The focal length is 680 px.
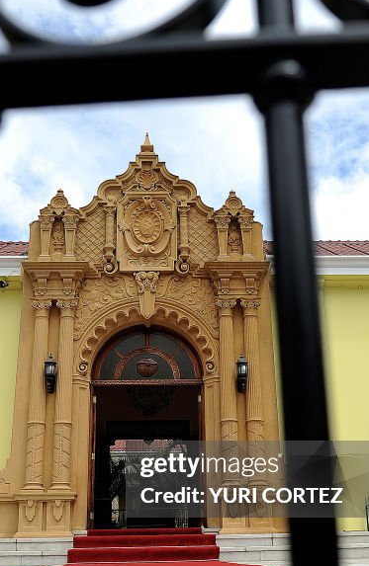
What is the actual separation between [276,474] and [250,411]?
97 centimetres

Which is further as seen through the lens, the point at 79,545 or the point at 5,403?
the point at 5,403

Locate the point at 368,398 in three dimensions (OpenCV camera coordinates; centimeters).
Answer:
(287, 181, 1044)

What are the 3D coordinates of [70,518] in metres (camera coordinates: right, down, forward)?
(-1.60, 3.31, 9.45)

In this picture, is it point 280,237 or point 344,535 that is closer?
point 280,237

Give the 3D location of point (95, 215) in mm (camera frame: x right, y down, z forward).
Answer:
(-1451, -1090, 11192)

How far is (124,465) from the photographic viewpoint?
511 inches

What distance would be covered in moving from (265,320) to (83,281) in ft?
9.61

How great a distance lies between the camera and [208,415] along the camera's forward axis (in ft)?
33.0

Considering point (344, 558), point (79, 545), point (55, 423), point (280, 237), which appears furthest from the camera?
point (55, 423)

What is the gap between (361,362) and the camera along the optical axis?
10.6m

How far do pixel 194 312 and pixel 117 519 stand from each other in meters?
3.83

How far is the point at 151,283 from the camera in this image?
419 inches

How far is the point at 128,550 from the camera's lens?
7.44m

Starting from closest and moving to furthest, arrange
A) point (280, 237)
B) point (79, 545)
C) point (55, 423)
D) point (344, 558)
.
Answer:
point (280, 237) < point (344, 558) < point (79, 545) < point (55, 423)

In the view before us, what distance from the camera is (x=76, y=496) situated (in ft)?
31.4

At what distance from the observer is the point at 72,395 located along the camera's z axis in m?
10.1

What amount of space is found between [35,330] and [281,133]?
983 centimetres

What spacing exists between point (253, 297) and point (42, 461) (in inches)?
157

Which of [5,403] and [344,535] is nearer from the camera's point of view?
[344,535]

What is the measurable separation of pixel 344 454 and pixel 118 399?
3658mm

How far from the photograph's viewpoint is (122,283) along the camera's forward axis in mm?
10750

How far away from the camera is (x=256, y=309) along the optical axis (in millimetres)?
10496
